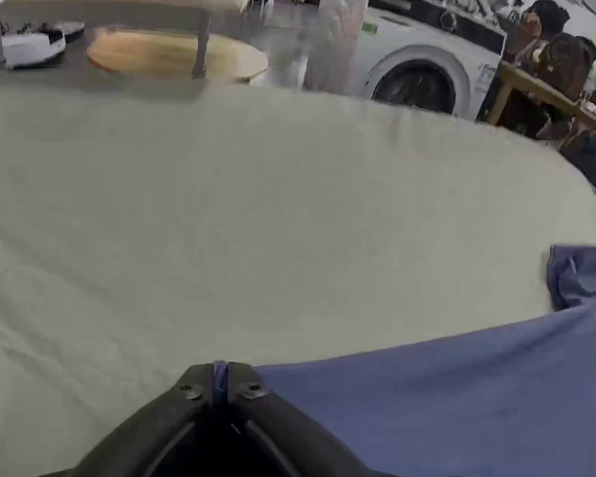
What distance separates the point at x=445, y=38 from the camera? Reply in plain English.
About 37.3 inches from the camera.
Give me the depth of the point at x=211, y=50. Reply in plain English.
It's 50.6 inches away.
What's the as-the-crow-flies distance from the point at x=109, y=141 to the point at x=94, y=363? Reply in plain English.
~12.8 inches
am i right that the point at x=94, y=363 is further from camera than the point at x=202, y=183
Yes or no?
No
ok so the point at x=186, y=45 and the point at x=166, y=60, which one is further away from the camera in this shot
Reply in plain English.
That's the point at x=186, y=45.
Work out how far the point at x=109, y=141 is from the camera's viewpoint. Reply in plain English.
That's 15.9 inches.
